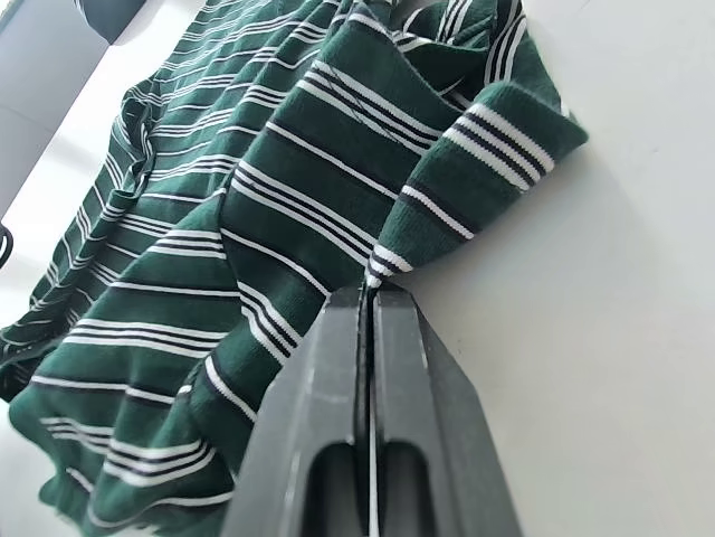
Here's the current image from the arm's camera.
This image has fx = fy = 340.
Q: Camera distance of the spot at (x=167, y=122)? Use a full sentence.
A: The spot at (x=167, y=122) sits 0.252 m from the camera.
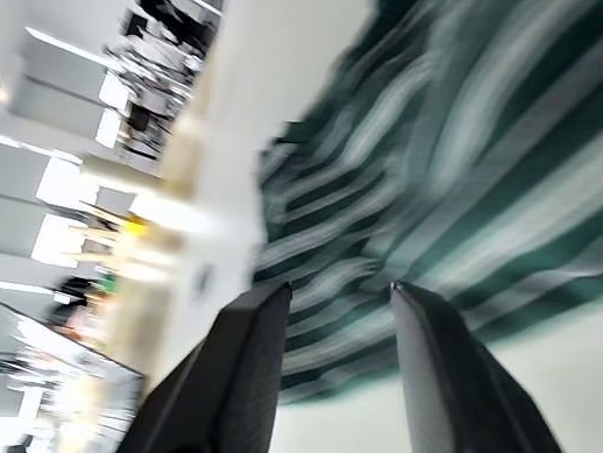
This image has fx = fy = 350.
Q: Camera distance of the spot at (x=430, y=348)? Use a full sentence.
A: The spot at (x=430, y=348) sits 0.064 m from the camera.
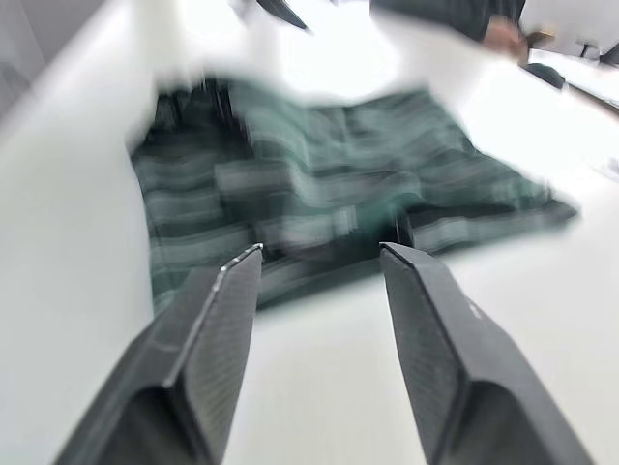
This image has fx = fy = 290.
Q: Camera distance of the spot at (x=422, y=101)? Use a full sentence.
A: The spot at (x=422, y=101) sits 0.357 m from the camera.
